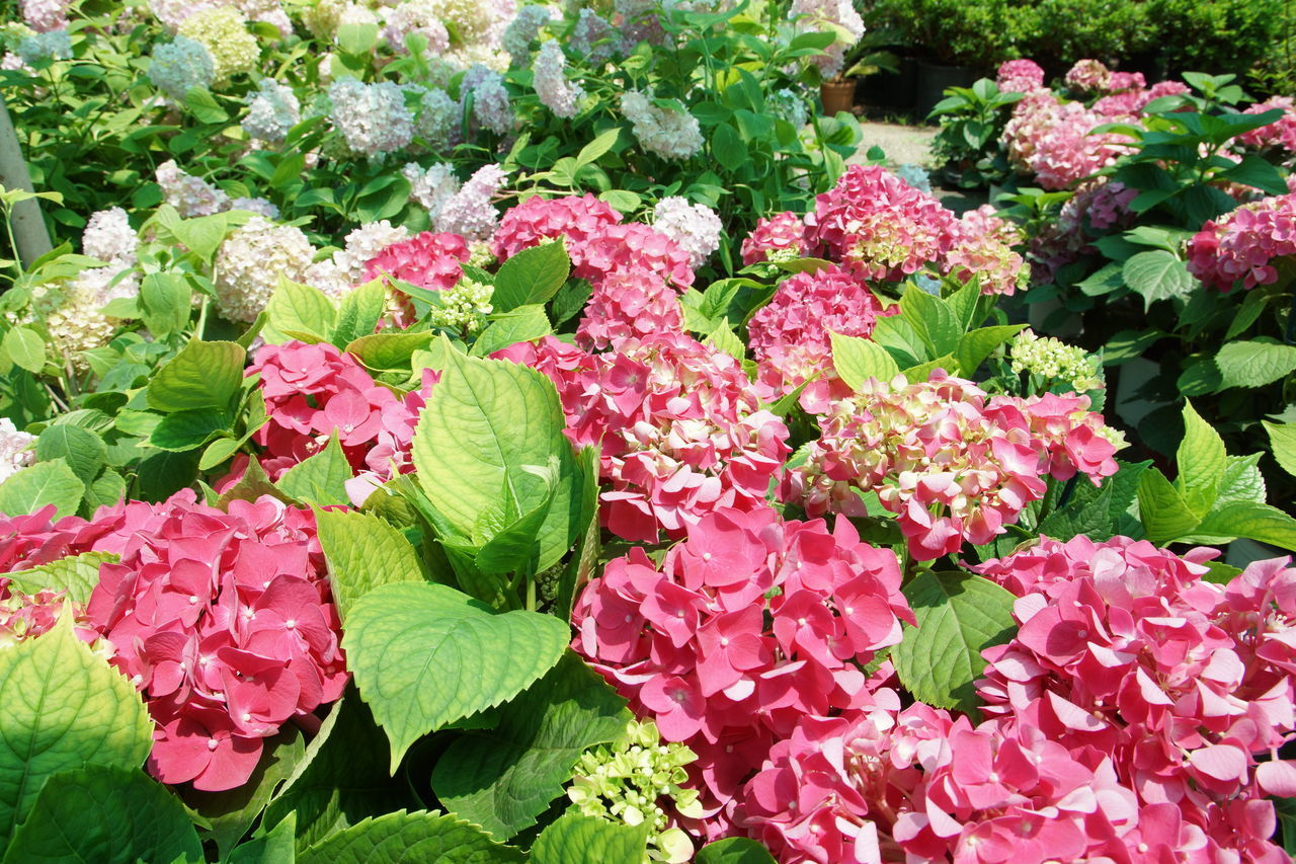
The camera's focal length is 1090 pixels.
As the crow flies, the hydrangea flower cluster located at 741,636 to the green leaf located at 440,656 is 147 mm.
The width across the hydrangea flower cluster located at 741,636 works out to 155 mm.
